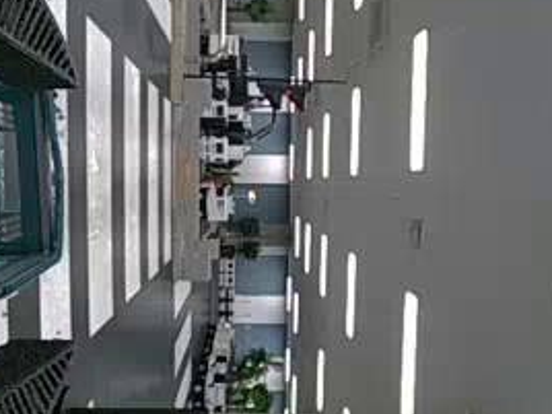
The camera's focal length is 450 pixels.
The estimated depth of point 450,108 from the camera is 3.62 m.
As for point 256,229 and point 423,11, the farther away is point 256,229.
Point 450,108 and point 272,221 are 10.69 m apart.
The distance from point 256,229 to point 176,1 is 8.63 m.
